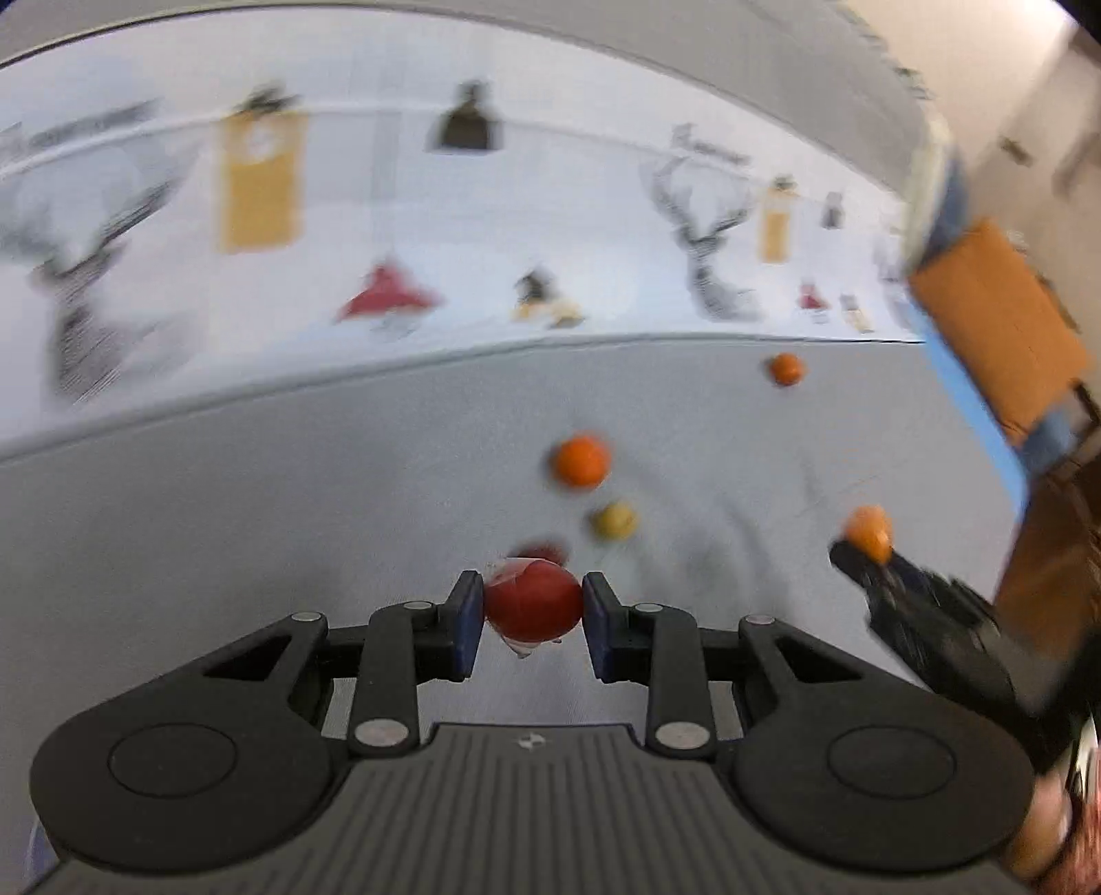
Input: Can the hand, opened 90 mm, get around the orange at 583,461?
A) Yes
B) No
Output: A
Input: How far from the orange at 583,461 is the red fruit at 533,601?
A) 137 mm
B) 207 mm
Output: B
Input: Which one is deeper in the image, the orange at 583,461 or the red fruit at 533,601?
A) the orange
B) the red fruit
Output: A
